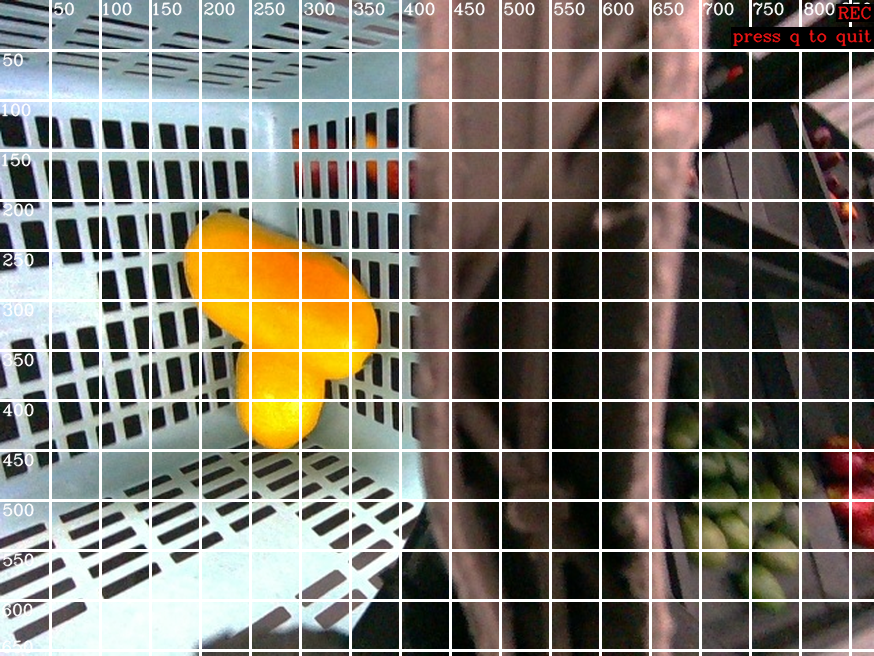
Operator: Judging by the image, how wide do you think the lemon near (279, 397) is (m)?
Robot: 0.052 m
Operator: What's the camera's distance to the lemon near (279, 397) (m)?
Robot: 0.307 m
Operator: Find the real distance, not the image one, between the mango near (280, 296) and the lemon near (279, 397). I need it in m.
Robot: 0.064 m
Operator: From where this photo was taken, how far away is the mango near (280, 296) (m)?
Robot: 0.275 m
